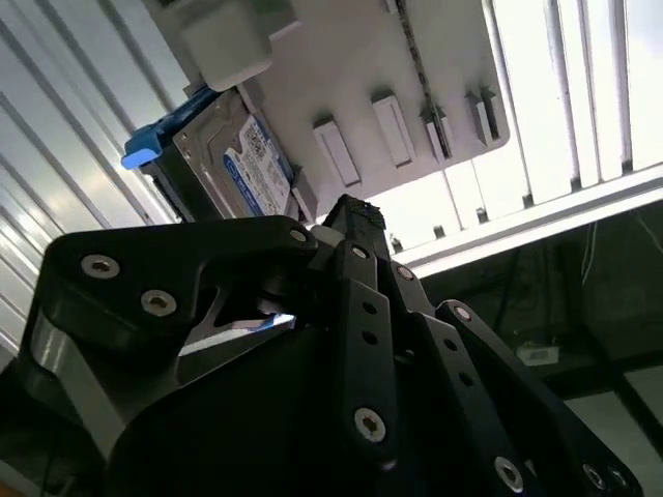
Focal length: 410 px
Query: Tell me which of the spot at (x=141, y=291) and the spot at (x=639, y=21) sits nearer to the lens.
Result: spot at (x=141, y=291)
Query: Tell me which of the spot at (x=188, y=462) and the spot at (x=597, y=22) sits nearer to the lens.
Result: spot at (x=188, y=462)
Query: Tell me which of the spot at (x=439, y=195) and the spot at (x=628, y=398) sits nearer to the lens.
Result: spot at (x=439, y=195)
